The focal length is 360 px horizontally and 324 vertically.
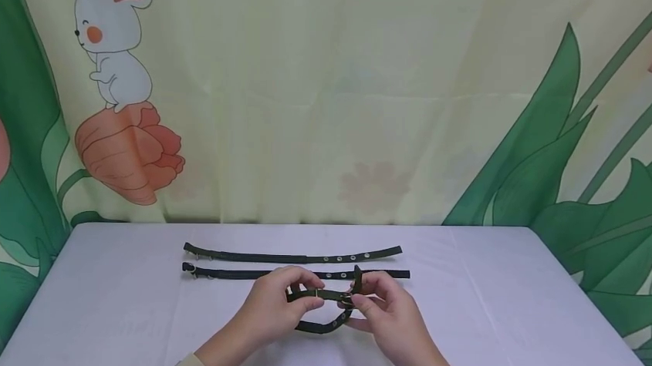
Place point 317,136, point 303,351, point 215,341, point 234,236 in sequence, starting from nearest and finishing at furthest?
1. point 215,341
2. point 303,351
3. point 317,136
4. point 234,236

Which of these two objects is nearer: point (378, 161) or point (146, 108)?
point (146, 108)

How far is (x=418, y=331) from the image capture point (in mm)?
447

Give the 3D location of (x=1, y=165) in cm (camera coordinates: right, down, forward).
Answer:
(-49.9, -3.3, 48.9)

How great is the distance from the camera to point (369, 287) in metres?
0.52

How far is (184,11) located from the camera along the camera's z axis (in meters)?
0.51

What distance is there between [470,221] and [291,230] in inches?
15.84

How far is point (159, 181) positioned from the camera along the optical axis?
0.71 metres

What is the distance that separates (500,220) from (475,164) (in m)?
0.20

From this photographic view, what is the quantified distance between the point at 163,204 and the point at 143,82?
30.1 centimetres

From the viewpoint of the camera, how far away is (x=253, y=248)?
70.2cm

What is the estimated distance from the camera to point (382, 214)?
81.3cm

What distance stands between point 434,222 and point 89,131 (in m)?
0.72

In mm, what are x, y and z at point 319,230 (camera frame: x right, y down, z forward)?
(-15, 114, 782)

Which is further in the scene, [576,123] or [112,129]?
[576,123]

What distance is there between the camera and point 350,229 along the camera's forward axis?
31.62 inches

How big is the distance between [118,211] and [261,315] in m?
0.47

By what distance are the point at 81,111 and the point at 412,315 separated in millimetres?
584

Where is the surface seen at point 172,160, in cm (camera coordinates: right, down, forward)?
(-30.1, -4.9, 67.5)

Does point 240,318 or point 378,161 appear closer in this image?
point 240,318

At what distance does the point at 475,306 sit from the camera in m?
0.68

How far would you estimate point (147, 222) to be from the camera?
735 mm

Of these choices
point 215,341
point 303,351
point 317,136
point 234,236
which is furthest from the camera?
point 234,236
